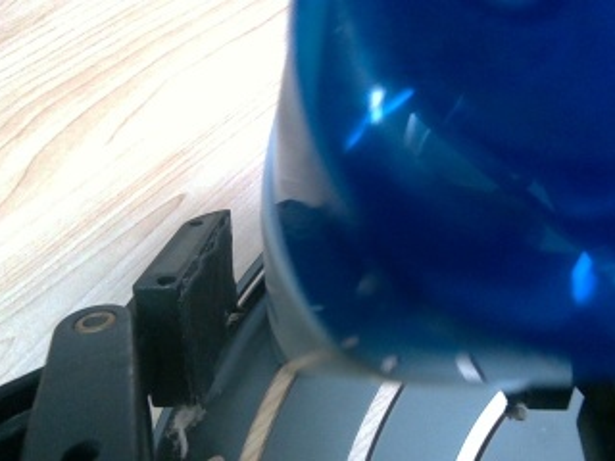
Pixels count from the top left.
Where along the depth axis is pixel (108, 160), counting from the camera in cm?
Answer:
19.9
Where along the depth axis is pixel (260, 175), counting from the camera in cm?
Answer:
20.2
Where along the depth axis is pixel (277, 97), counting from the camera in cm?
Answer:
21.7
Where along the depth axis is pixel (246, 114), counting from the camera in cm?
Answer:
21.2
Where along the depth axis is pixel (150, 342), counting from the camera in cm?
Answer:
7.4
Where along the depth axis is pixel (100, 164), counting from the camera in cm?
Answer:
19.8
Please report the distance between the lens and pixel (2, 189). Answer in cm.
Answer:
19.1
